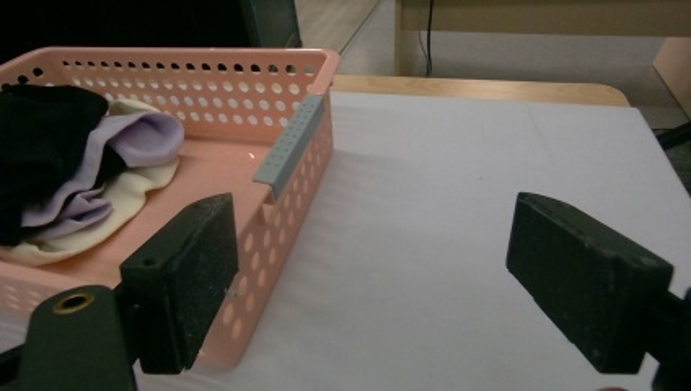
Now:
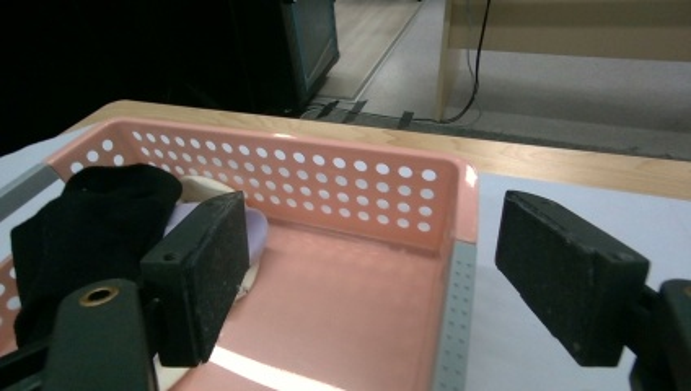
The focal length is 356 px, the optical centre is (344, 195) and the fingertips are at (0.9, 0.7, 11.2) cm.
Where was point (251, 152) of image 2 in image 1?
[167, 68]
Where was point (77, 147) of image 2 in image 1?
[4, 70]
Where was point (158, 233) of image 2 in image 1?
[83, 134]
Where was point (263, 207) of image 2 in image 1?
[186, 126]
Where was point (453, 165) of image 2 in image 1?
[323, 55]
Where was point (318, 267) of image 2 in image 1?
[229, 165]
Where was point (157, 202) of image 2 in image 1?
[81, 110]
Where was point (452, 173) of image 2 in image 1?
[324, 64]
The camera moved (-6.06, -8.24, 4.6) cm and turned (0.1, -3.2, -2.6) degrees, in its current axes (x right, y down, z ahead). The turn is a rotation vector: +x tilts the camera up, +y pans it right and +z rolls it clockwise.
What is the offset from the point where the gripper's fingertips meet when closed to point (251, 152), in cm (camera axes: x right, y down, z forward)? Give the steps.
In image 1: (167, 68)
Lens distortion: small
With the camera's turn undone = (167, 68) rotated by (-0.1, 3.2, 2.6) degrees = (197, 65)
Parallax in y = 65 - 152 = -87 px
Pixels from centre = 65 - 195 = -130 px
Depth = (focal length * move down - pixels from centre * move ahead) / parallax = (356 * (-8.24) - (-130) * 4.6) / (-87) = (-2933.44 - (-598)) / (-87) = -2335.44 / (-87) = 26.8 cm
Right of the camera = (x - centre x) * depth / focal length = (251 - 344) * 26.8 / 356 = -7.0 cm
Down from the camera = (y - centre y) * depth / focal length = (152 - 195) * 26.8 / 356 = -3.2 cm
From the fingertips = (right, down, depth) - fingertips = (-7.0, -3.2, 26.8) - (0.9, 0.7, 11.2) = (-7.9, -3.9, 15.6) cm
Between the fingers? no
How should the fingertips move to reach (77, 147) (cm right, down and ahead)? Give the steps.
In image 1: (4, 70)
Lens distortion: small
With the camera's turn undone = (4, 70) rotated by (-0.1, 3.2, 2.6) degrees = (46, 63)
Parallax in y = 63 - 147 = -84 px
Pixels from centre = 63 - 195 = -132 px
Depth = (focal length * move down - pixels from centre * move ahead) / parallax = (356 * (-8.24) - (-132) * 4.6) / (-84) = (-2933.44 - (-607.2)) / (-84) = -2326.24 / (-84) = 27.7 cm
Right of the camera: about -21.1 cm
Down from the camera: about -3.7 cm
From the fingertips = (right, down, depth) - fingertips = (-21.1, -3.7, 27.7) - (0.9, 0.7, 11.2) = (-22.0, -4.4, 16.5) cm
Between the fingers? no
